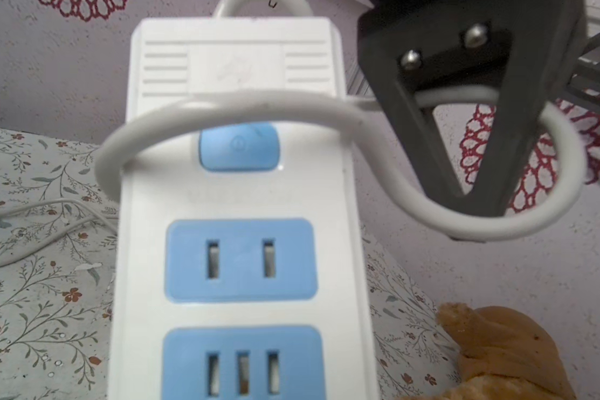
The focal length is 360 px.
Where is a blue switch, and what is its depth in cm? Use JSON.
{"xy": [241, 147], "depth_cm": 8.8}
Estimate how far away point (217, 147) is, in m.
0.09
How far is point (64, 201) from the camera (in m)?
0.48
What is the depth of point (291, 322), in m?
0.08
